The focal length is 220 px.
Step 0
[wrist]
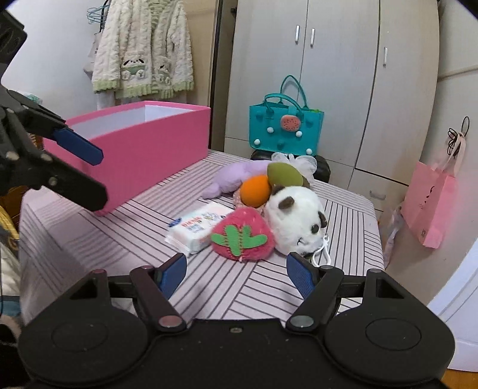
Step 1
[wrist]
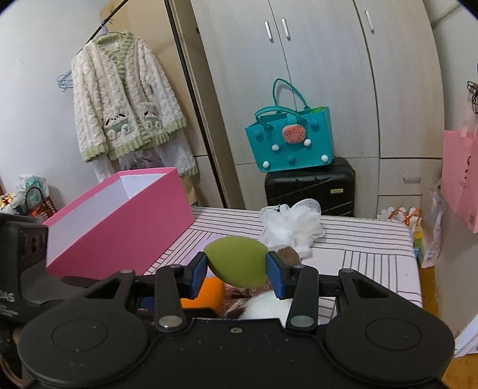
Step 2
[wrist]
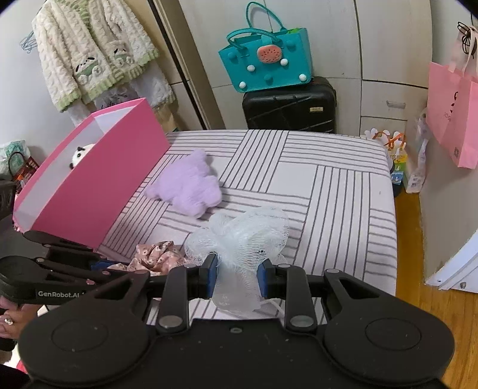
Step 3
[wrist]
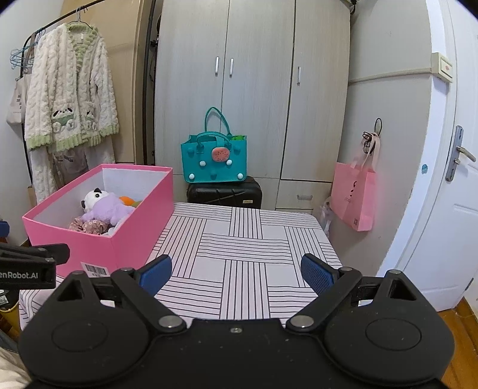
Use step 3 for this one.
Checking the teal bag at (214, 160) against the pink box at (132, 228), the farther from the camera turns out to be the teal bag.
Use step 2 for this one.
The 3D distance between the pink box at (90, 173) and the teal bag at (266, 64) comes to 0.69 m.
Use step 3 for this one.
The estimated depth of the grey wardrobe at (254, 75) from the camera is 1.00 m.
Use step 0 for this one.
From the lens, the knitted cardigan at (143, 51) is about 0.81 m away.
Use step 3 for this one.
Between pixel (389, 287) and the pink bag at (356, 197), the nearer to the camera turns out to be pixel (389, 287).
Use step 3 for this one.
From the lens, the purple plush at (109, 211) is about 0.37 m away.
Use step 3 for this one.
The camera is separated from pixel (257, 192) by 1.06 m.
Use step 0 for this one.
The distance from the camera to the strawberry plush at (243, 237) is 0.23 m.
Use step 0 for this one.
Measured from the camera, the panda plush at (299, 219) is 0.22 m away.
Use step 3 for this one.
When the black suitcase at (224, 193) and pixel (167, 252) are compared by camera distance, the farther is the black suitcase at (224, 193).
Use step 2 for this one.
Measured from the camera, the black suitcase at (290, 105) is 0.72 m away.
